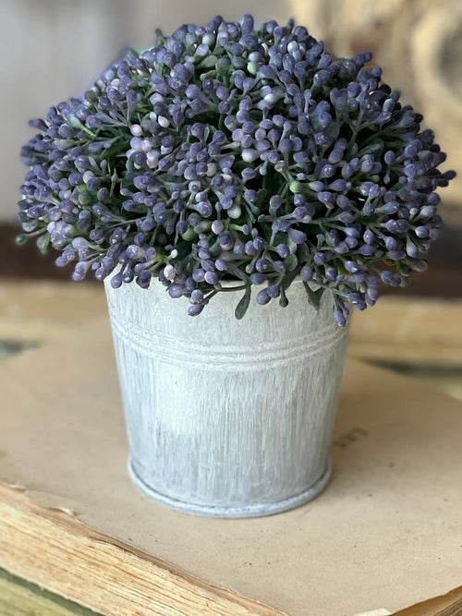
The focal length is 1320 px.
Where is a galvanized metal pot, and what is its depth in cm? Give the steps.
Position in the image: (227, 399)
Edge pixels: (105, 288), (325, 484)
Apparent size = sqrt((325 - 105)**2 + (484 - 288)**2) = 295 px
Actual size ~ 9.9 cm
Distance = focal length * actual size / apparent size = 1320 * 9.9 / 295 = 44.3 cm
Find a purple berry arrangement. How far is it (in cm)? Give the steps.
Position in the image: (237, 170)
Edge pixels: (22, 159), (451, 177)
Apparent size = sqrt((451 - 22)**2 + (177 - 159)**2) = 429 px
Actual size ~ 13.2 cm
Distance = focal length * actual size / apparent size = 1320 * 13.2 / 429 = 40.6 cm
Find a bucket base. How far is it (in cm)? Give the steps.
Position in the image: (232, 510)
Edge pixels: (136, 486), (317, 495)
Apparent size = sqrt((317 - 136)**2 + (495 - 486)**2) = 181 px
Actual size ~ 6.3 cm
Distance = focal length * actual size / apparent size = 1320 * 6.3 / 181 = 45.9 cm
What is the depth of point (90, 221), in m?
0.408
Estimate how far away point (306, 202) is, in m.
0.400
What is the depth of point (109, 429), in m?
0.517
